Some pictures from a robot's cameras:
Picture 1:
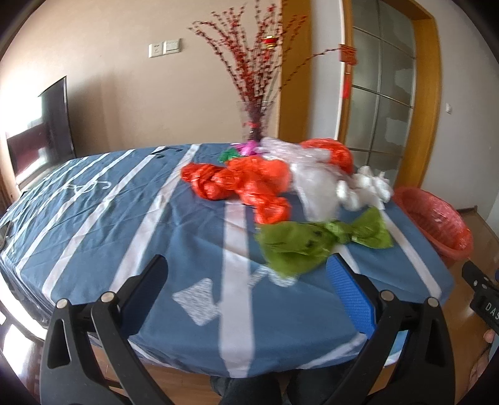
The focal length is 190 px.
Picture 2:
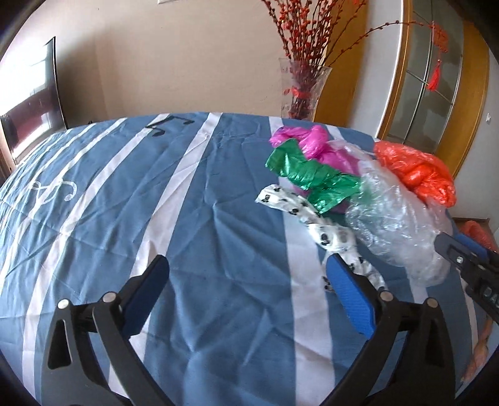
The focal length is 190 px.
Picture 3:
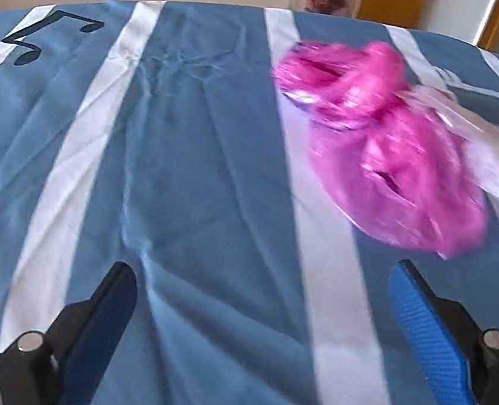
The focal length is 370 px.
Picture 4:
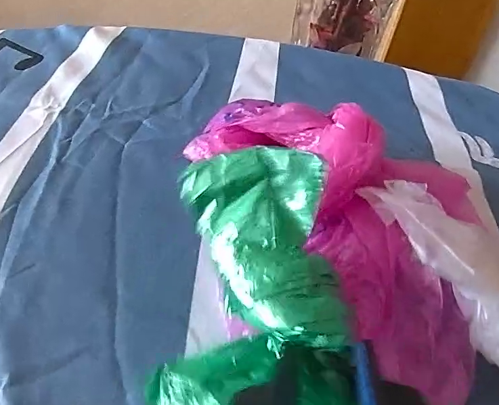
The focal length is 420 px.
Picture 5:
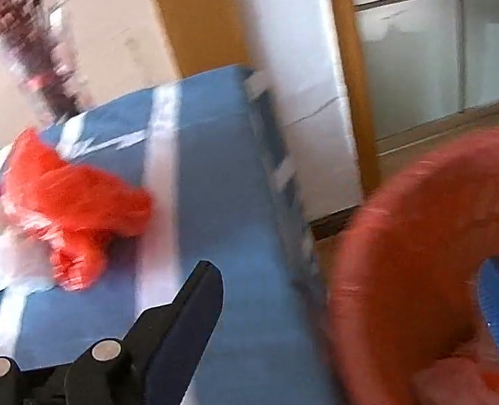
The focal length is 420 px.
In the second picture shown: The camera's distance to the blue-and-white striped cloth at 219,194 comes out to 204 millimeters.
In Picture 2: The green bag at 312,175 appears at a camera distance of 187 millimeters.
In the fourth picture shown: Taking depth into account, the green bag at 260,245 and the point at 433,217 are 55 millimeters apart.
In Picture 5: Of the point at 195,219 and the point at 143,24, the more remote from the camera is the point at 143,24.
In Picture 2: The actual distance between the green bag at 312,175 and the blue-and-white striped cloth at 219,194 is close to 100 millimeters.
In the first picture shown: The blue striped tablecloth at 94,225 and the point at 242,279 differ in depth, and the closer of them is the point at 242,279.
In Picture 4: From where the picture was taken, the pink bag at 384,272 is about 144 millimeters away.
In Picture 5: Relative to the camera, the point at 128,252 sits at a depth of 282 millimeters.
